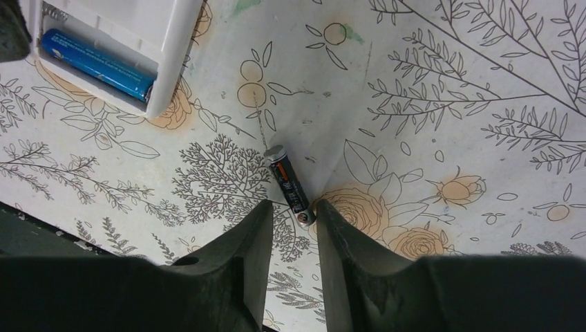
lateral move to align with the blue battery at (61, 45) (centimetres; count right as positive): -9.0
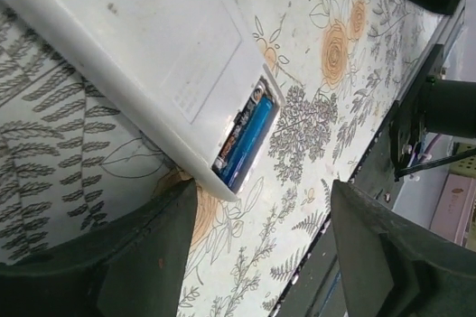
lateral move to align with the blue battery at (241, 153) (centimetres; count right as positive): -0.8
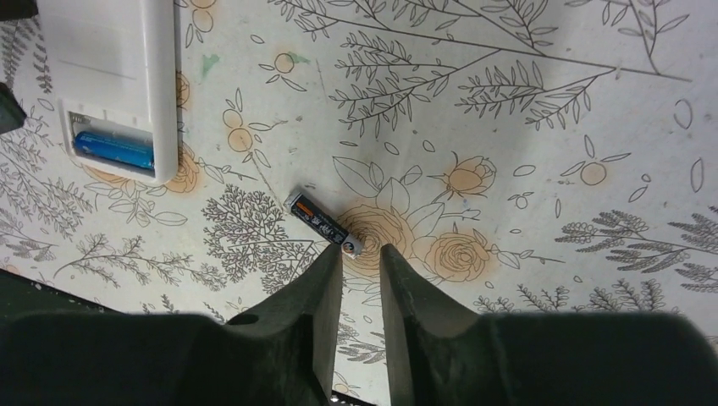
lateral move to align with the blue battery (centimetres; use signs: + is right): -12.1
